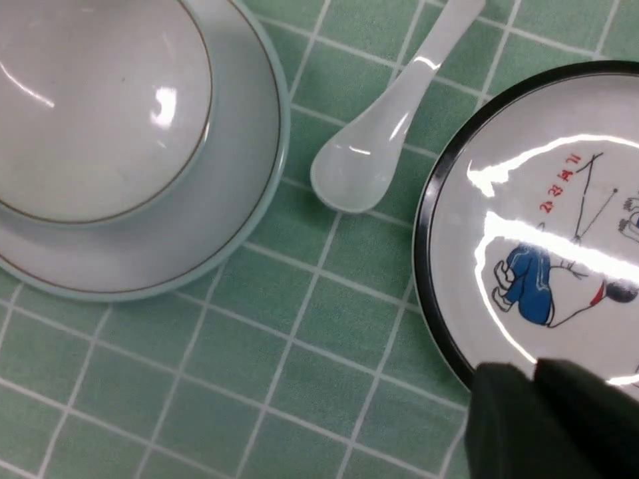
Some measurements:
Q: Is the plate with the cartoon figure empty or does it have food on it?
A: Empty
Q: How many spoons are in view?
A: One
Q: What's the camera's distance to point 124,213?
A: 27.7 centimeters
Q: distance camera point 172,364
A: 31.3 centimeters
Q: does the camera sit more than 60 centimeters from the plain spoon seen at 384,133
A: No
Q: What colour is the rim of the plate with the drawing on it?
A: Black
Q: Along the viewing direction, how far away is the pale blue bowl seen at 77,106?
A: 27.9 centimeters
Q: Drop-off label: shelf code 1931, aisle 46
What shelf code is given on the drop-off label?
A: 1931
